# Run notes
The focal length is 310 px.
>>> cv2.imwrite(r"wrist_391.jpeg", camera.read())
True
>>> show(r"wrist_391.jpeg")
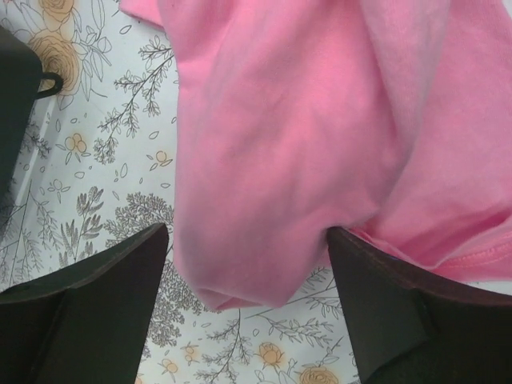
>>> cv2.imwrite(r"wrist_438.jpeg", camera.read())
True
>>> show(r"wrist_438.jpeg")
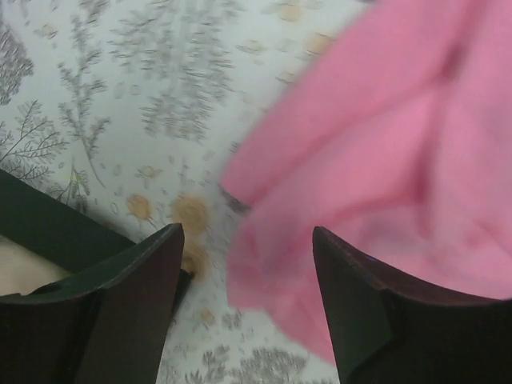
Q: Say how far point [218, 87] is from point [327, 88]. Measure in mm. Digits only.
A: 67
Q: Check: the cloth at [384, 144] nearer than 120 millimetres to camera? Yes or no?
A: no
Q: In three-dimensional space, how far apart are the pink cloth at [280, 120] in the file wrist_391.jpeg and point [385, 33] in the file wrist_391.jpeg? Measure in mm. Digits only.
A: 51
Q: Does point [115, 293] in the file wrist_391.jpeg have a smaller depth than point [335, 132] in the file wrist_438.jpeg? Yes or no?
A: yes
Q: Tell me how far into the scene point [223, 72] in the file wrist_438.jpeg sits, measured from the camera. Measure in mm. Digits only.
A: 194
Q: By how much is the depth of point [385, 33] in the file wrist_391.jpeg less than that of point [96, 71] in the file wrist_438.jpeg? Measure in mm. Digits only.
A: 88
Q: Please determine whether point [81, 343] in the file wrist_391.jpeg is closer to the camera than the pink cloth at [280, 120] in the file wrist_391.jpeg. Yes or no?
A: yes
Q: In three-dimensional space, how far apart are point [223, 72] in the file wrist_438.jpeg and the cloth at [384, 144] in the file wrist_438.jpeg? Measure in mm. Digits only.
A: 104
